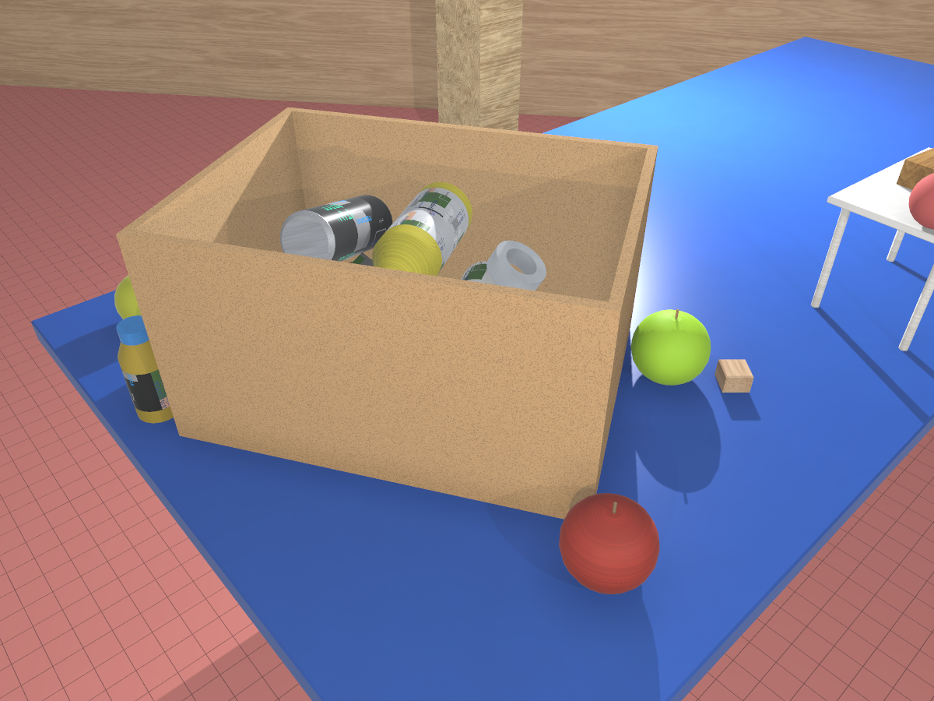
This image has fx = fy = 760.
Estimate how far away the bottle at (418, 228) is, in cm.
70.1
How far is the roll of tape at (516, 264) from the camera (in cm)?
72.1
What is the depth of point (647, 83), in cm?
348.6
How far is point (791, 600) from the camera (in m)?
1.512
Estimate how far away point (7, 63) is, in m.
3.953
